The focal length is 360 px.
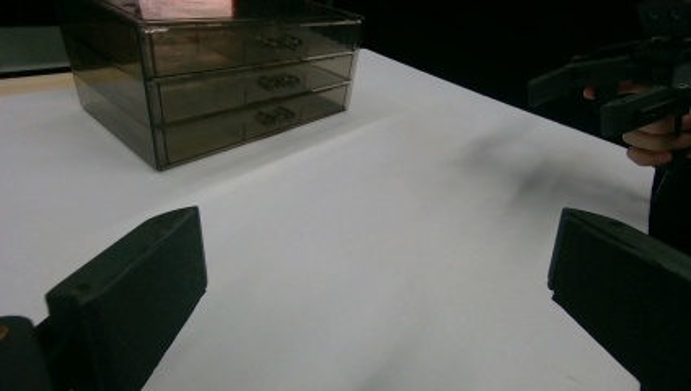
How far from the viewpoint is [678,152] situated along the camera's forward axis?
312 mm

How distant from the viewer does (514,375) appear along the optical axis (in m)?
0.192

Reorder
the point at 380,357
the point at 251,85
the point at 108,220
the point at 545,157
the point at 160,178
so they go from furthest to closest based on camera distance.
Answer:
1. the point at 545,157
2. the point at 251,85
3. the point at 160,178
4. the point at 108,220
5. the point at 380,357

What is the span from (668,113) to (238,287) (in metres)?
0.306

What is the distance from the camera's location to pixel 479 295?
23.4 cm

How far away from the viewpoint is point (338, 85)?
0.390 metres

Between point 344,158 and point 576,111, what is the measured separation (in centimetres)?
43.4

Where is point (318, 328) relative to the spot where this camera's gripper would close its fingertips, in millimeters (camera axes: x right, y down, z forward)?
(-24, 65, 80)

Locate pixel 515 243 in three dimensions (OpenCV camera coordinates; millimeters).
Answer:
(138, 39, 285)

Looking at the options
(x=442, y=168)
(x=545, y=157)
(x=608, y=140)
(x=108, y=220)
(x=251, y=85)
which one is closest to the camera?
(x=108, y=220)

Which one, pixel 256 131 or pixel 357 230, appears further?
pixel 256 131

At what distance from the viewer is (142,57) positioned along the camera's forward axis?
0.220 m

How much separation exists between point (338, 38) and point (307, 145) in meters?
0.113

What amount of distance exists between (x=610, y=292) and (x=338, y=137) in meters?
0.317

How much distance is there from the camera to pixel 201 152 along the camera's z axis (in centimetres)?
29.1

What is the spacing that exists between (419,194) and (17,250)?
278mm

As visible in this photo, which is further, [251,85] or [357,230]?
[251,85]

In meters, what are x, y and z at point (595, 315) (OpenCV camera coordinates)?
(0.053, 0.025, 0.075)

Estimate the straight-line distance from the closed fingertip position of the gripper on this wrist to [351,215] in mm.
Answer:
162

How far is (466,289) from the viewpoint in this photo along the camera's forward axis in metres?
0.236

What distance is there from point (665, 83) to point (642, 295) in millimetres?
282

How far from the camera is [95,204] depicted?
232 mm

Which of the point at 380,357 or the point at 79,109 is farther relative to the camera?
the point at 79,109

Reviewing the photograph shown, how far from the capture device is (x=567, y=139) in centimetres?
48.7

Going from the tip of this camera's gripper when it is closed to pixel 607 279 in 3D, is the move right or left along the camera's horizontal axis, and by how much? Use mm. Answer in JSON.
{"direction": "right", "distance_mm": 44}

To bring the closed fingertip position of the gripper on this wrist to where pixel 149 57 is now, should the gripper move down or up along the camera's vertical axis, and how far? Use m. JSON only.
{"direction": "up", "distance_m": 0.095}

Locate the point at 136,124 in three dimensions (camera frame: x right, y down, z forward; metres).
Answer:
(-0.155, -0.053, 0.260)
